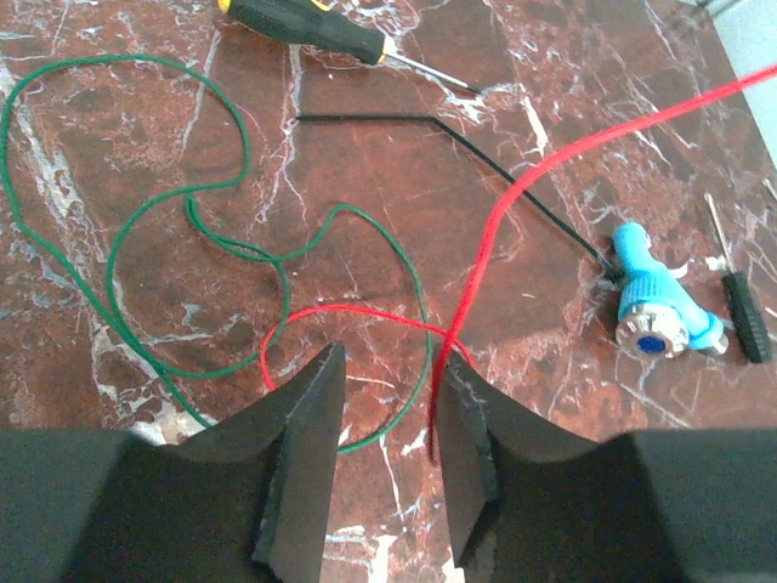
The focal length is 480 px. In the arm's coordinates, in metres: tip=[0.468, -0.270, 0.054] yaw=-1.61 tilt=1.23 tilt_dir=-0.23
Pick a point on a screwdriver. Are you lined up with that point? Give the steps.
Screwdriver: pixel (287, 21)
Going straight down, the gripper lands at: (310, 372)
Gap right in the picture ≈ -0.027 m
Gap up in the picture ≈ 0.157 m
Picture right, in the arm's axes = (cos(yaw), sin(yaw)) = (cos(-1.61), sin(-1.61)) = (-0.039, -0.999)
Picture up, in the arm's axes = (-sin(yaw), cos(yaw)) = (0.999, -0.039)
Move = gap right * picture right + gap up * picture up = -0.027 * (-0.039, -0.999) + 0.157 * (0.999, -0.039) = (0.158, 0.021) m
Target = tip + move = (0.468, -0.270) + (0.158, 0.021) = (0.626, -0.249) m
Distance to move = sqrt(0.158^2 + 0.021^2) = 0.159 m
Lined up (within 0.02 m)? 0.159 >= 0.02, so no
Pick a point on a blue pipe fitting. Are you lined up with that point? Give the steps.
Blue pipe fitting: pixel (662, 322)
Going straight down, the gripper lands at: (310, 372)
Gap right in the picture ≈ 0.193 m
Gap up in the picture ≈ 0.037 m
Picture right, in the arm's axes = (cos(yaw), sin(yaw)) = (cos(-1.61), sin(-1.61)) = (-0.039, -0.999)
Picture up, in the arm's axes = (-sin(yaw), cos(yaw)) = (0.999, -0.039)
Move = gap right * picture right + gap up * picture up = 0.193 * (-0.039, -0.999) + 0.037 * (0.999, -0.039) = (0.029, -0.194) m
Target = tip + move = (0.468, -0.270) + (0.029, -0.194) = (0.497, -0.464) m
Distance to move = sqrt(0.029^2 + (-0.194)^2) = 0.196 m
Lined up (within 0.02 m)? 0.196 >= 0.02, so no
